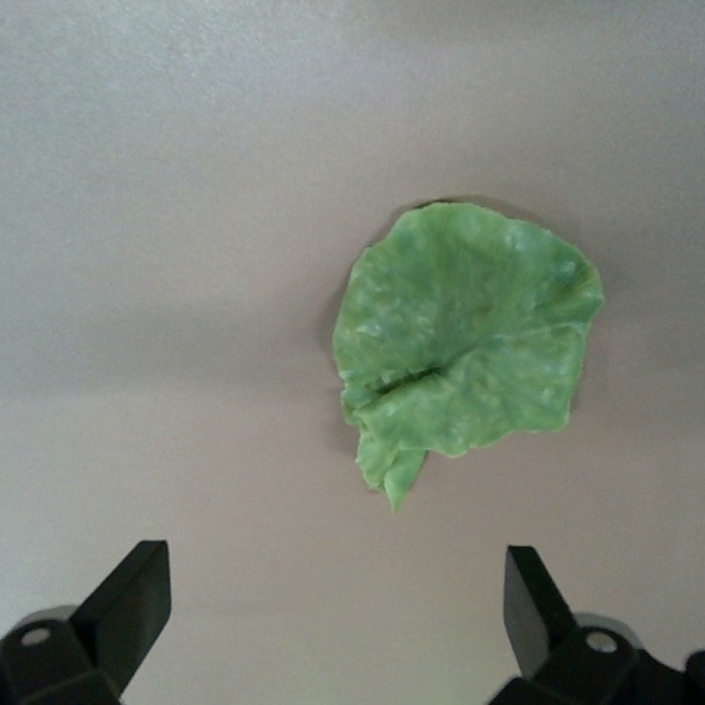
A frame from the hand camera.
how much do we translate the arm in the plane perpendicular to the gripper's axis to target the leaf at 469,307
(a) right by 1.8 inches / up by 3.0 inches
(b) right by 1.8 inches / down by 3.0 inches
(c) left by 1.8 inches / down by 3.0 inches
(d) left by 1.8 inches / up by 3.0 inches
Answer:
a
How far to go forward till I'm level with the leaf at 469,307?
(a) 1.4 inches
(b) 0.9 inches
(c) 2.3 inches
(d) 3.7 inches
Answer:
c
